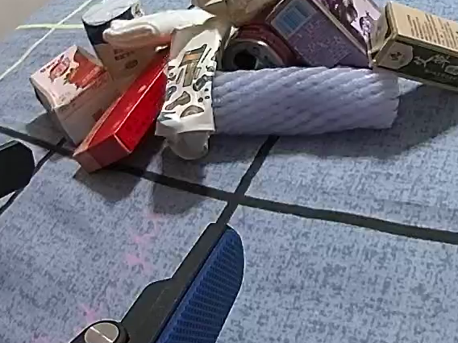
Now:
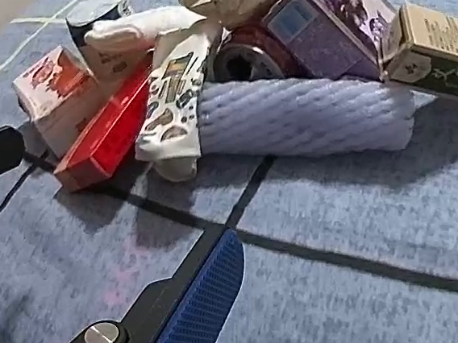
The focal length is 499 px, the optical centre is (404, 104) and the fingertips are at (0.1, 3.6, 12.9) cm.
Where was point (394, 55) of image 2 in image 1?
[381, 46]
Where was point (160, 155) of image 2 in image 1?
[179, 130]
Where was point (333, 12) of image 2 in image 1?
[328, 10]
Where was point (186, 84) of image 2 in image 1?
[201, 71]
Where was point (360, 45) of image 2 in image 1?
[352, 39]
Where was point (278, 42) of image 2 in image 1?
[280, 37]
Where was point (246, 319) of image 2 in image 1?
[256, 268]
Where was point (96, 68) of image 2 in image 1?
[110, 65]
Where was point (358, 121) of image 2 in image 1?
[350, 102]
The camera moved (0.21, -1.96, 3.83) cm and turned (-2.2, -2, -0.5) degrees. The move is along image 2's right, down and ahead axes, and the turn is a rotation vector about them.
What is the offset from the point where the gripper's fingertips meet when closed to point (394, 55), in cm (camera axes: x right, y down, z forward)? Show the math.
In image 1: (381, 46)
Lens distortion: small
Corrected for the turn = (381, 46) rotated by (2.2, 2, 0.5) degrees = (399, 26)
Shift in y = 26 - 55 = -29 px
Pixels from centre = 26 - 104 = -78 px
Depth = (focal length * move down - pixels from centre * move ahead) / shift = (499 * (-1.96) - (-78) * 3.83) / (-29) = (-978.04 - (-298.74)) / (-29) = -679.3 / (-29) = 23.4 cm
Right of the camera = (x - centre x) * depth / focal length = (394 - 404) * 23.4 / 499 = -0.5 cm
Down from the camera = (y - centre y) * depth / focal length = (55 - 104) * 23.4 / 499 = -2.3 cm
From the fingertips = (right, down, depth) - fingertips = (-0.5, -2.3, 23.4) - (0.1, 3.6, 12.9) = (-0.6, -5.9, 10.5) cm
Is that point where the fingertips would close? no
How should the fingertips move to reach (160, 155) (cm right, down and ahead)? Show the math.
In image 1: (179, 130)
Lens distortion: too large to triangulate
Depth by eye ~ 20.0 cm
Right of the camera ~ -10.8 cm
Down from the camera ~ 2.3 cm
From the fingertips = (right, down, depth) - fingertips = (-10.8, 2.3, 20.0) - (0.1, 3.6, 12.9) = (-10.9, -1.3, 7.1) cm
Is that point where the fingertips would close? no
